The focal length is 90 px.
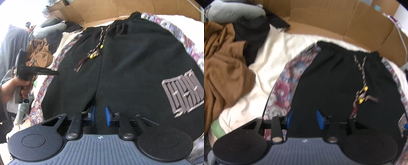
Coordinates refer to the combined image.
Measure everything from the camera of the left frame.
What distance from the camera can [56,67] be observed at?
1.286ft

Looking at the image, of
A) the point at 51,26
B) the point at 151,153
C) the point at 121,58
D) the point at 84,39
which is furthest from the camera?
the point at 51,26

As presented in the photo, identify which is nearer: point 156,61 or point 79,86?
point 156,61

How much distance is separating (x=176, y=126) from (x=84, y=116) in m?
0.149

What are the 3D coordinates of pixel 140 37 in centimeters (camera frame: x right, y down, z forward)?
(11.5, -13.8, 23.4)

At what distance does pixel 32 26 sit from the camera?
0.507 meters

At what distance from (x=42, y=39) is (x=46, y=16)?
0.278 metres

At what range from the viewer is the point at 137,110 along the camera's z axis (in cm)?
16.1

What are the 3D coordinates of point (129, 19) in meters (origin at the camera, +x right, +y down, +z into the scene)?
(0.108, -0.249, 0.280)

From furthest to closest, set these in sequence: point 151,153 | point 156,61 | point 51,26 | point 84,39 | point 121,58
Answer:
1. point 51,26
2. point 84,39
3. point 121,58
4. point 156,61
5. point 151,153

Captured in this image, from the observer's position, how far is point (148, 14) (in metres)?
0.232

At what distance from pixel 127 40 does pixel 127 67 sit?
9.9 cm

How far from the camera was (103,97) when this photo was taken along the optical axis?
20.7 centimetres

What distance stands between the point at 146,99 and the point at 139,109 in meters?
0.023

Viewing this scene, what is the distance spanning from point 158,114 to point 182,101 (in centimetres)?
5.2

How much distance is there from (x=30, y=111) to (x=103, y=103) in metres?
0.414

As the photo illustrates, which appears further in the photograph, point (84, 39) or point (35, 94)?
point (35, 94)

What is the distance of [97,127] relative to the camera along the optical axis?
0.180 meters

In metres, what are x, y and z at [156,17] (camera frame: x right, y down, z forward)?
(0.184, -0.224, 0.213)

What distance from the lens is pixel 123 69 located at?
216 millimetres

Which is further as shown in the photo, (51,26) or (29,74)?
(51,26)

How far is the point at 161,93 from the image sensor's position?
153 mm

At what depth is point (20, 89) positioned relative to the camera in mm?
229
